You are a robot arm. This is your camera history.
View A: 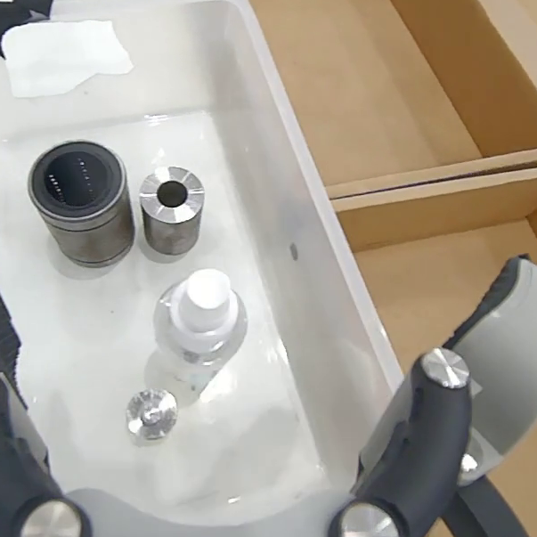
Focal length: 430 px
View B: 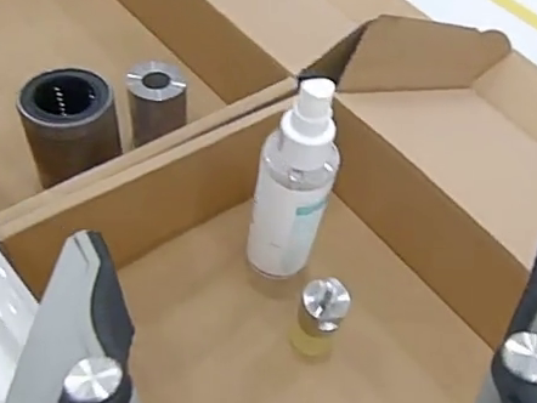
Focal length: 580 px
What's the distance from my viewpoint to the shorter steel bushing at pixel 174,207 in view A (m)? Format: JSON {"answer_m": 0.265}
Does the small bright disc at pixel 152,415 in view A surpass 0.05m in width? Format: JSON {"answer": false}
